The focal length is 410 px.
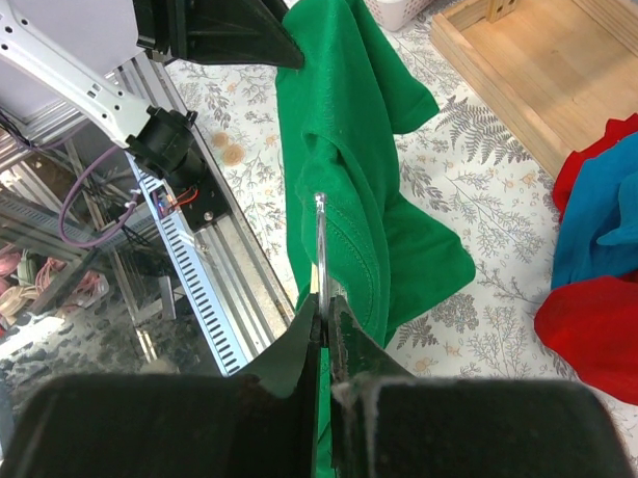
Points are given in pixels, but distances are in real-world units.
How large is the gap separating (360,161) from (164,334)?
0.48 metres

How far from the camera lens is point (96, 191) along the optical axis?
71.7 cm

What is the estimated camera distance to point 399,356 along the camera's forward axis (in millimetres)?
531

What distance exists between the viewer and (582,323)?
36.0cm

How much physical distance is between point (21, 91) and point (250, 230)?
20.61 inches

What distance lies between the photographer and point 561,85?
60.7 centimetres

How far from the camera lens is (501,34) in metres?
0.66

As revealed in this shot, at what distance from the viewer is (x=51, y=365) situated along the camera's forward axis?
0.62 meters

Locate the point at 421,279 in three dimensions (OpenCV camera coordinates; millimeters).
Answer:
(136, 53, 539)

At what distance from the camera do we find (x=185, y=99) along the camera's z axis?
73.9 centimetres

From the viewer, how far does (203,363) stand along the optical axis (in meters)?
0.58

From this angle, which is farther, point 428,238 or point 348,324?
point 428,238

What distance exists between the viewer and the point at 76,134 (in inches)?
31.10

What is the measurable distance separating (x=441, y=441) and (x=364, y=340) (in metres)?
0.07

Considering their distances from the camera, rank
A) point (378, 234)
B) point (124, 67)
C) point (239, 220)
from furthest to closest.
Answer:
1. point (124, 67)
2. point (239, 220)
3. point (378, 234)

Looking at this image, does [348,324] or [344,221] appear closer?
[348,324]

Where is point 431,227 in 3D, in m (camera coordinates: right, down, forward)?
(0.151, -0.016, 0.541)

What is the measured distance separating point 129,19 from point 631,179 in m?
0.81

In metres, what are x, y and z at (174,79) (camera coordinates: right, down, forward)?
(-0.269, -0.296, 0.760)

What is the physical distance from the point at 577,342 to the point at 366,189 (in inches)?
11.72

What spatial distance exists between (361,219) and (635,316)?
0.24 meters

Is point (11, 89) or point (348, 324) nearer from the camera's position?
point (348, 324)

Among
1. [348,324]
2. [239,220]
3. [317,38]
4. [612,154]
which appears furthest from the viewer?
[239,220]
